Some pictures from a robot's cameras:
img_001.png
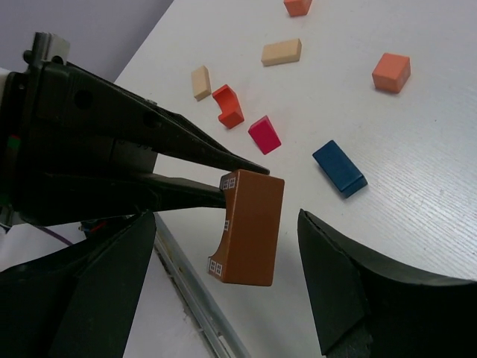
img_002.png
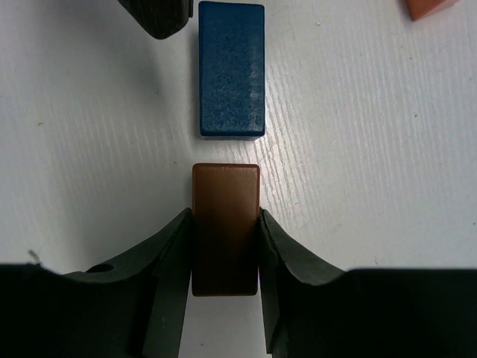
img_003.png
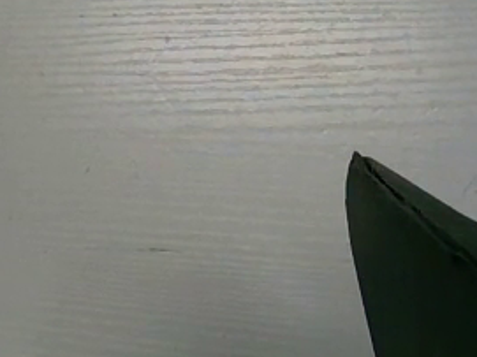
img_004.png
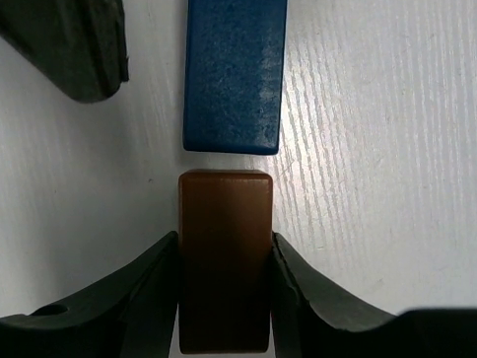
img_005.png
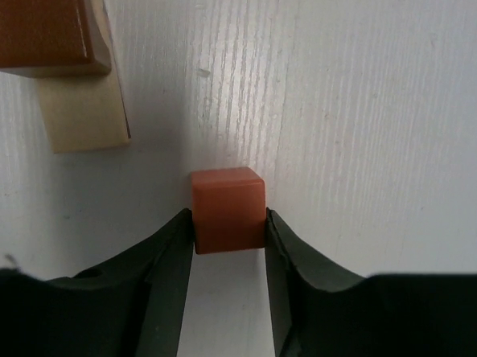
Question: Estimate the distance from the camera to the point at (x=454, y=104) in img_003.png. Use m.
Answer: 0.249

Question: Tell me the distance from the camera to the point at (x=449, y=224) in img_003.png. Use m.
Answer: 0.109

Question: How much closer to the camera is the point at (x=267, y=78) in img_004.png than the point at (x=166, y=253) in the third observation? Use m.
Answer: 0.143

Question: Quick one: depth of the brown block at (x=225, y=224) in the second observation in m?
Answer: 0.128

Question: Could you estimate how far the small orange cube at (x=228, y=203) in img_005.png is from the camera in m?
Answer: 0.128

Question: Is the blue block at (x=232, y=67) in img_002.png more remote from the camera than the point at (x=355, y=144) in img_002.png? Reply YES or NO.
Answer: NO

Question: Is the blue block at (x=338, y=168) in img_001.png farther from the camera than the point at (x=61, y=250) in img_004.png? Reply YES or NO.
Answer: YES

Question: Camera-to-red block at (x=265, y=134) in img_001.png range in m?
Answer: 0.405

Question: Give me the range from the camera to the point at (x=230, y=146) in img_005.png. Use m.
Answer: 0.150

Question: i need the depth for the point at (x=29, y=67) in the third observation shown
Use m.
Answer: 0.270

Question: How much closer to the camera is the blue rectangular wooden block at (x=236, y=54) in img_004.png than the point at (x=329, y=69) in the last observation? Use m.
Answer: 0.032

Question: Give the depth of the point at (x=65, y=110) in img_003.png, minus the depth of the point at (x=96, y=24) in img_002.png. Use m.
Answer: 0.117

